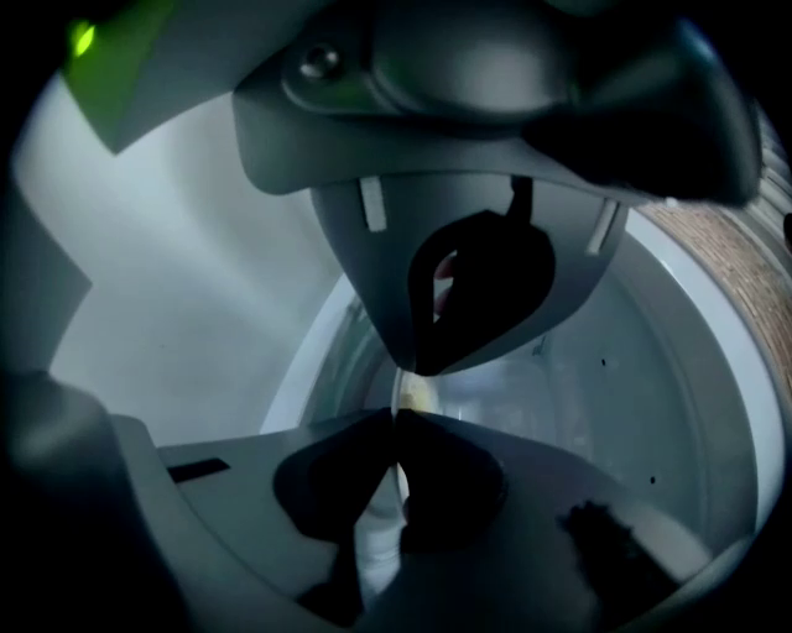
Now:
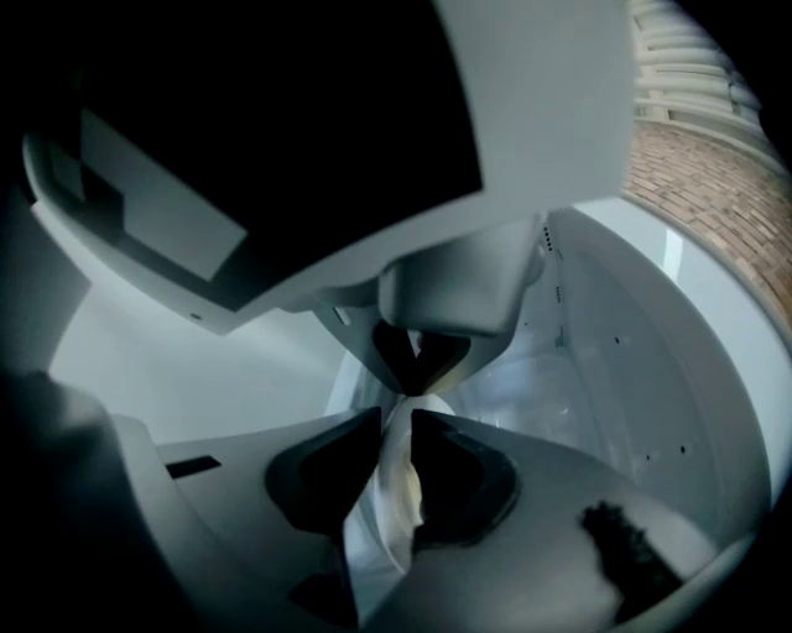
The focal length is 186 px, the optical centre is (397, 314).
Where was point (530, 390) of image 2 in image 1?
[498, 390]
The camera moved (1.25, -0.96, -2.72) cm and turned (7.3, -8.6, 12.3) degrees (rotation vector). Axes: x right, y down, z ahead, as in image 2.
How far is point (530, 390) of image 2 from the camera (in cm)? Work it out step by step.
In image 1: (498, 390)
Lens distortion: too large to triangulate
Depth by eye ≈ 24.8 cm
